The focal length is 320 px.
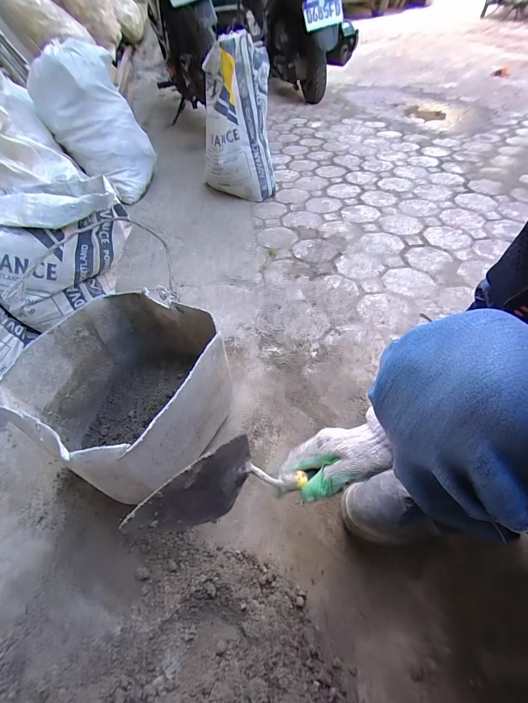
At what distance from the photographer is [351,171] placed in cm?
146.1

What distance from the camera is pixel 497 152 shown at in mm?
1526

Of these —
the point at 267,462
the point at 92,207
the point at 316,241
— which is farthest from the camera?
the point at 316,241

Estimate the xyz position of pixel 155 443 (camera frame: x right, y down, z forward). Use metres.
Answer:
(-0.147, 0.125, 0.437)

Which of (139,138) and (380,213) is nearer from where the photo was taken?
(380,213)

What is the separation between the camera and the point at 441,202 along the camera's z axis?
1239 millimetres

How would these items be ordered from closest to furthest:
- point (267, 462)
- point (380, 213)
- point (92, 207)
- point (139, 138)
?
point (267, 462)
point (92, 207)
point (380, 213)
point (139, 138)

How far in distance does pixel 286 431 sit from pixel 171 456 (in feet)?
0.759

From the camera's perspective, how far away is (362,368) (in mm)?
721

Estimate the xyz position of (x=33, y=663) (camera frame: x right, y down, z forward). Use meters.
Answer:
(-0.302, 0.409, 0.422)

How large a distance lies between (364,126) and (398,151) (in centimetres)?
50.1

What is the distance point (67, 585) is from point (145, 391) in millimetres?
312

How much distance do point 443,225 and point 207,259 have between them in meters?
0.826

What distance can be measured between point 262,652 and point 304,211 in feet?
4.097

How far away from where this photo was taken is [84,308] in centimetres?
56.2

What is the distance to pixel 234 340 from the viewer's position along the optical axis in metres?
0.797

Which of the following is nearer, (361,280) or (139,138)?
(361,280)

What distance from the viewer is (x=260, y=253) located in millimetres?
1074

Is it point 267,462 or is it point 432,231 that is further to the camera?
point 432,231

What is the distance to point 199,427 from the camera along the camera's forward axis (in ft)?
1.746

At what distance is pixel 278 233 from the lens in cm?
112.8

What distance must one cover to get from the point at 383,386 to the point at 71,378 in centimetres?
55.3

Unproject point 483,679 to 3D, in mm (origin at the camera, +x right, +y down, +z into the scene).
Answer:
(267, 400, 392)
